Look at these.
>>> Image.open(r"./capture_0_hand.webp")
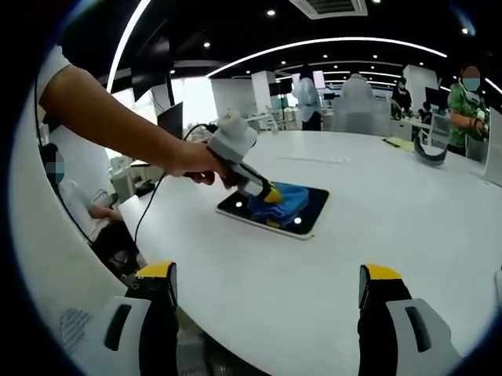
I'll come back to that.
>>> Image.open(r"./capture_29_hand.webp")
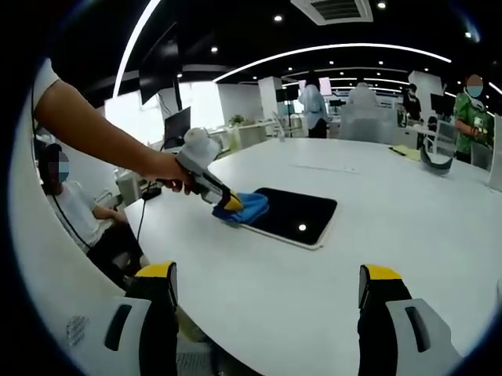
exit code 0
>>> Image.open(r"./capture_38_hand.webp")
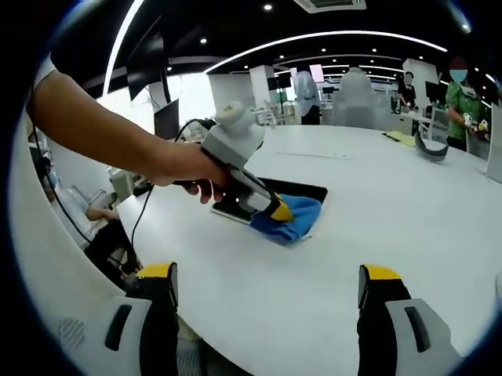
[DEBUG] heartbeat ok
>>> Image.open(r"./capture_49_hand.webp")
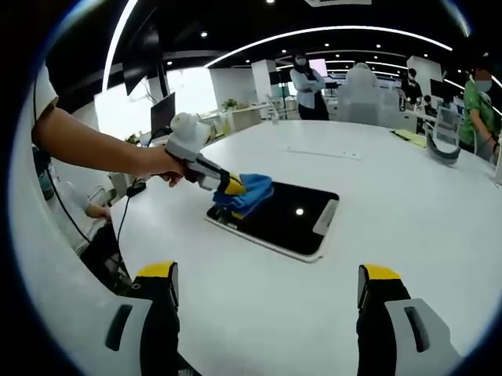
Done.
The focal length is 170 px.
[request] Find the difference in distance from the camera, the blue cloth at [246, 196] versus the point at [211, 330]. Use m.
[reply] 0.190 meters
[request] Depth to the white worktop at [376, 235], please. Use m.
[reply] 0.203 meters
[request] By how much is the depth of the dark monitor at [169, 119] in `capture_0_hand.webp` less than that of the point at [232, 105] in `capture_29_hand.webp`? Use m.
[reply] 4.450 meters
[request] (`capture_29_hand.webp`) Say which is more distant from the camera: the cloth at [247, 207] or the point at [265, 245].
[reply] the cloth at [247, 207]
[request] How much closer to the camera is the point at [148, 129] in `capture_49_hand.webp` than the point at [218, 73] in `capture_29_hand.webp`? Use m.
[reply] 0.975 meters
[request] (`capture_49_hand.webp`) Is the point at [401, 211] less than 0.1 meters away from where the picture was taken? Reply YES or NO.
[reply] NO
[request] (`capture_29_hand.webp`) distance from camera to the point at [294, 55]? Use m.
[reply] 3.591 meters
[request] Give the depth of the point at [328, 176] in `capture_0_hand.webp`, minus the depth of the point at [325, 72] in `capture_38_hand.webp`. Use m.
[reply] -4.398 meters
